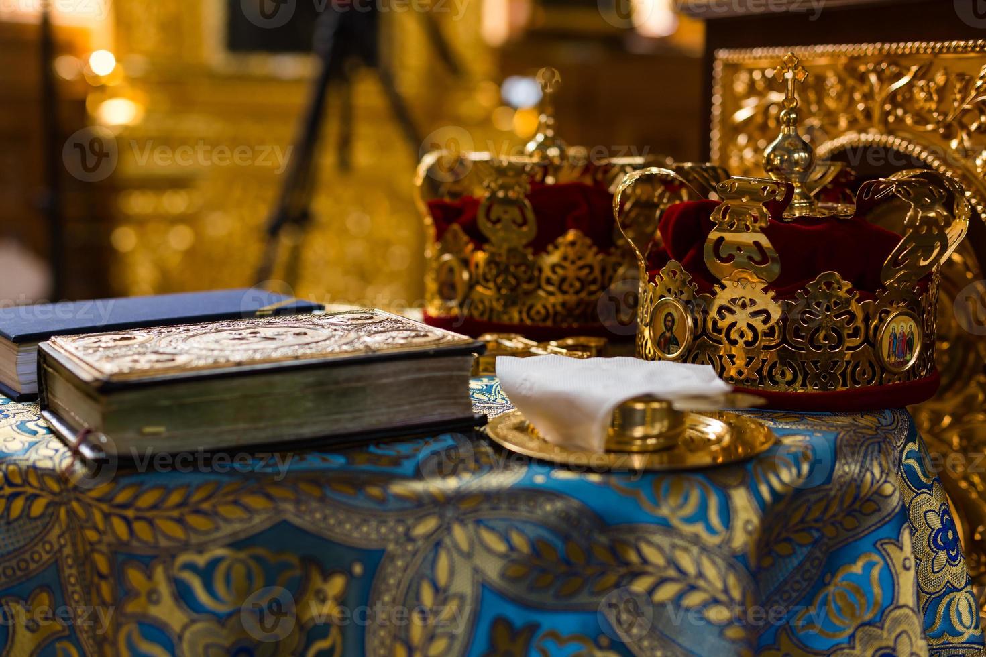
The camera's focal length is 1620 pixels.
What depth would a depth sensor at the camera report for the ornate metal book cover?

From where the picture was taken, the ornate metal book cover is about 923 mm away.

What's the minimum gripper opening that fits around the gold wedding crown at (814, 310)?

The estimated width of the gold wedding crown at (814, 310) is 186 mm.

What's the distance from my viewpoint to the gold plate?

Measured from the camera, the gold plate is 866 mm away.

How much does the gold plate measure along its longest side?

Taking its longest dimension, the gold plate measures about 153 mm.

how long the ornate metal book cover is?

Judging from the image, the ornate metal book cover is about 242 mm long.

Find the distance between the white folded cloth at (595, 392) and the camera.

The picture puts the white folded cloth at (595, 392) at a depth of 850 mm.

